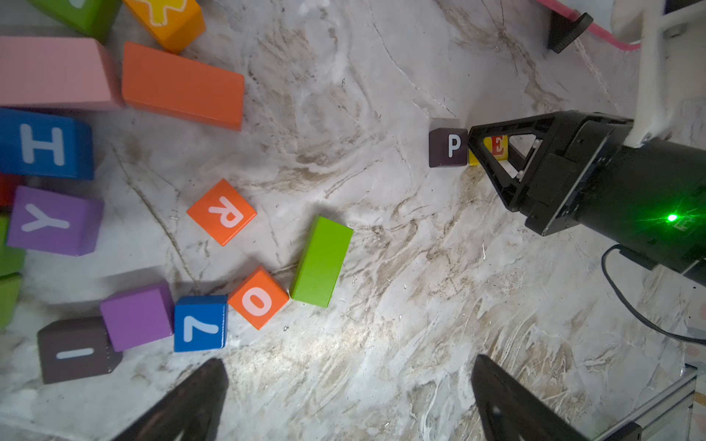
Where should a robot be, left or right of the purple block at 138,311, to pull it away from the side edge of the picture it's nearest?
Right

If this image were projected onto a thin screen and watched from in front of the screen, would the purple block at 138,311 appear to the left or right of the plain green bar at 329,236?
Left

